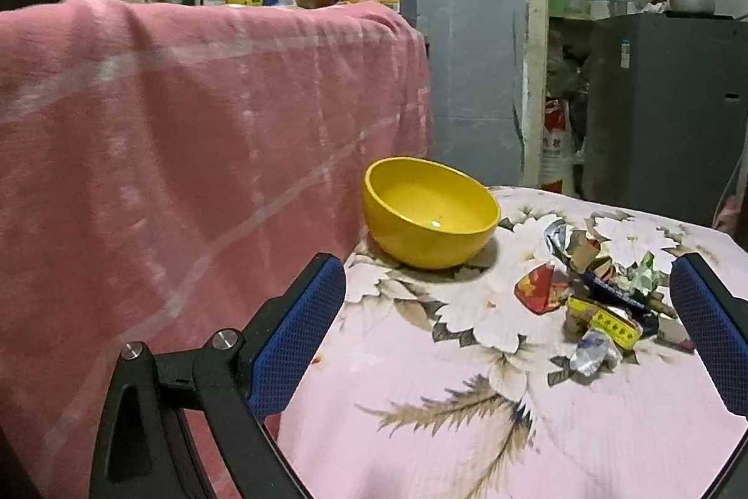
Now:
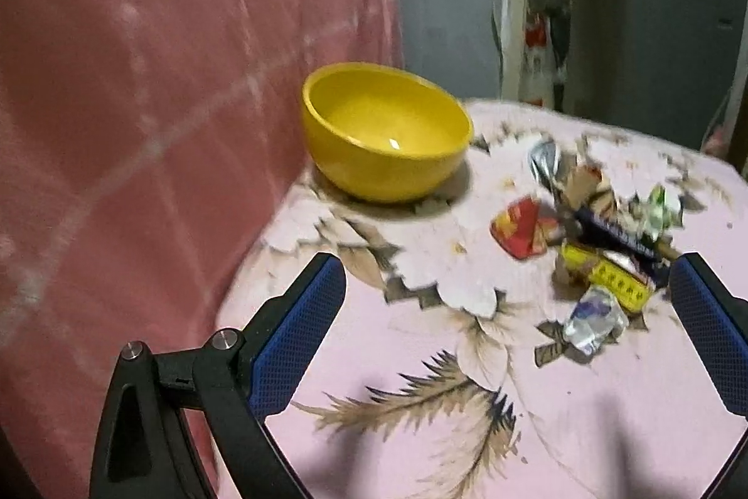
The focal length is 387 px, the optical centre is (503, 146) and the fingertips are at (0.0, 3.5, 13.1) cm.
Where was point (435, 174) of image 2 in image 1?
[470, 247]
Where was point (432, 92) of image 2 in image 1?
[465, 181]
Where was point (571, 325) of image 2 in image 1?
[574, 355]
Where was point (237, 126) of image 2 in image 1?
[314, 203]
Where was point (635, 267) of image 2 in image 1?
[628, 316]
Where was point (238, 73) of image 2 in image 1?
[316, 162]
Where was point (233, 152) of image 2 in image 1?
[312, 223]
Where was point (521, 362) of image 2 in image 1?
[537, 383]
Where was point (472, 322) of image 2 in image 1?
[500, 356]
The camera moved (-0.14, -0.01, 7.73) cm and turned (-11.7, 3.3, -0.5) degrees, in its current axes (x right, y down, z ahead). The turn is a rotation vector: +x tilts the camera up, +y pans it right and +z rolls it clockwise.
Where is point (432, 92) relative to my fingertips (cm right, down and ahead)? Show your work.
In image 1: (465, 181)
Lens distortion: too large to triangulate
Depth ≈ 34.5 cm
Right of the camera ≈ -6.5 cm
Down from the camera ≈ -4.9 cm
Offset = (right, down, depth) − fingertips = (-6.5, -4.9, 34.5) − (0.0, 3.5, 13.1) = (-6.5, -8.4, 21.4) cm
Would the fingertips close on that exact spot? no
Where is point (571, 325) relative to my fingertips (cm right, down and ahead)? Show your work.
In image 1: (574, 355)
Lens distortion: too large to triangulate
Depth ≈ 17.7 cm
Right of the camera ≈ 3.4 cm
Down from the camera ≈ 9.0 cm
Offset = (right, down, depth) − fingertips = (3.4, 9.0, 17.7) − (0.0, 3.5, 13.1) = (3.4, 5.5, 4.6) cm
Would the fingertips close on that exact spot? no
